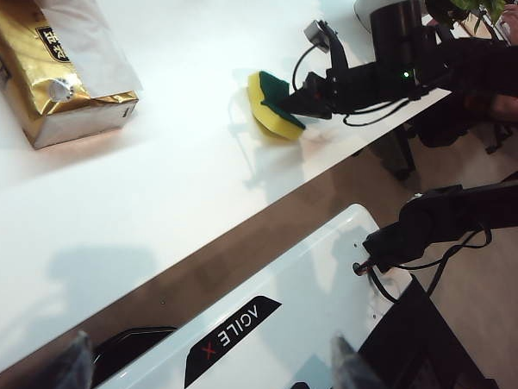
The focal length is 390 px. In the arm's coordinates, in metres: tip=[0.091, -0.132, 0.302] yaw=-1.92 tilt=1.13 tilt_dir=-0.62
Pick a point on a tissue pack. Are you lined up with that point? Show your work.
Tissue pack: at (24, 55)
Going straight down, the gripper lands: below the picture
Gap right in the picture ≈ -0.105 m
Gap up in the picture ≈ 0.270 m
Picture right, in the arm's axes = (cos(yaw), sin(yaw)) = (cos(-1.92), sin(-1.92)) = (-0.342, -0.940)
Picture up, in the arm's axes = (-sin(yaw), cos(yaw)) = (0.940, -0.342)
Move = gap right × picture right + gap up × picture up = -0.105 × (-0.342, -0.940) + 0.270 × (0.940, -0.342) = (0.290, 0.006) m
Goal = tip + move = (0.091, -0.132) + (0.290, 0.006) = (0.381, -0.126) m
Length of the move = √(0.290² + 0.006²) = 0.290 m
Lined up (within 0.02 m)? 0.290 ≥ 0.02, so no
